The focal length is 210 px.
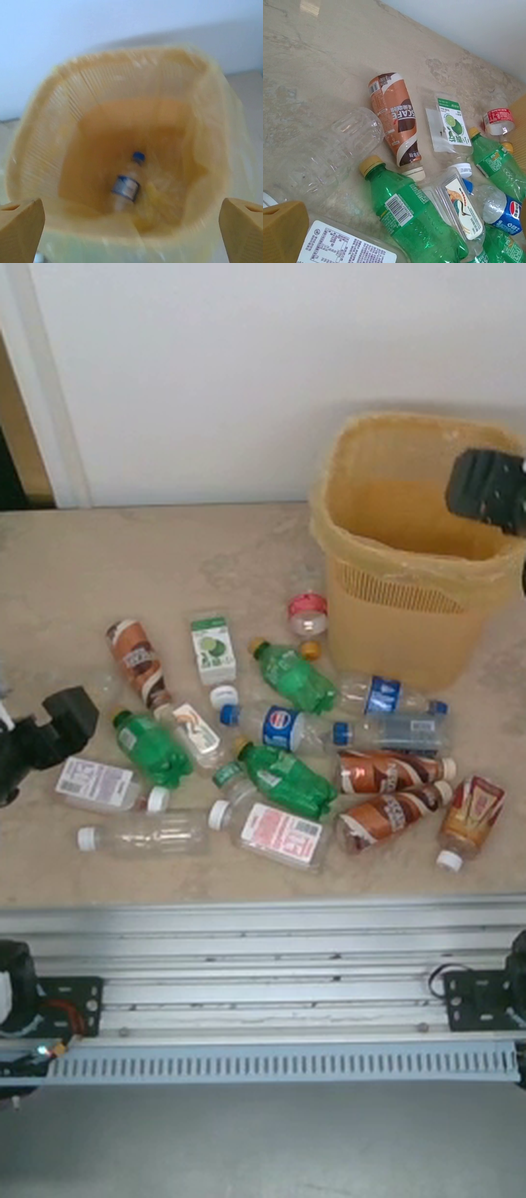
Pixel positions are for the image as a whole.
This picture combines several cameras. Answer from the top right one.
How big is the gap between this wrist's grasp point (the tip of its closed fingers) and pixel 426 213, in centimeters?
15.2

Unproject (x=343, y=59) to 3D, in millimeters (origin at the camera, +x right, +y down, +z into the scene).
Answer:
(-87, -124, 374)

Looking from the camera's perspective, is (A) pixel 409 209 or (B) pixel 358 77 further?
(B) pixel 358 77

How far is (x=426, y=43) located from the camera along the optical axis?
1.733ft

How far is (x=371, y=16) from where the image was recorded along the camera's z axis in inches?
18.63

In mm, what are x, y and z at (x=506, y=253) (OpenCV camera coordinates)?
(166, 179, 302)

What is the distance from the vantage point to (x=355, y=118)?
0.844ft

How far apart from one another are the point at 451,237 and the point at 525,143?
293 mm

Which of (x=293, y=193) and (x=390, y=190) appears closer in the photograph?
(x=293, y=193)

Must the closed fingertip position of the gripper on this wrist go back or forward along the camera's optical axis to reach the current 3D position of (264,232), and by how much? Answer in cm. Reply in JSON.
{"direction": "back", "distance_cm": 2.1}

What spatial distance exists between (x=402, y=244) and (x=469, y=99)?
0.38 m

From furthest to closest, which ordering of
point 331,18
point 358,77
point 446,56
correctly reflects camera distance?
point 446,56
point 331,18
point 358,77

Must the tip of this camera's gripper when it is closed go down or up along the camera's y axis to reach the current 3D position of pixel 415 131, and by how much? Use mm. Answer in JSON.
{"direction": "up", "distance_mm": 33}

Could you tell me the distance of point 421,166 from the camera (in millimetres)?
308

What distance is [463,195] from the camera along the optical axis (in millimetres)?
272

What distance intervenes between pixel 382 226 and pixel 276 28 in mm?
332

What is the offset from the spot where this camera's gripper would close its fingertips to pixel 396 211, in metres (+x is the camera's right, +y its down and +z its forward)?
(-0.005, 0.052, 0.137)

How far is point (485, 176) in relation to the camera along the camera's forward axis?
1.318 feet

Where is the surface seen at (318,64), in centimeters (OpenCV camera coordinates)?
(-12.0, -10.7, 34.5)

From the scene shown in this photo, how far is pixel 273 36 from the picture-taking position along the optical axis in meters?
0.33

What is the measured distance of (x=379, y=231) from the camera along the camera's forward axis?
26.9 cm

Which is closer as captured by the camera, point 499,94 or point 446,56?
point 499,94

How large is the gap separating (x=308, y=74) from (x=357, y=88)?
75mm

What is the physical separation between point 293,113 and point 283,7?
20.4cm

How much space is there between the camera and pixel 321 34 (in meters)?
0.38

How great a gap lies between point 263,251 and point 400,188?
0.590ft

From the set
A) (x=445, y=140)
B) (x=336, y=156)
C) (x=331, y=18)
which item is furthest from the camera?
(x=331, y=18)
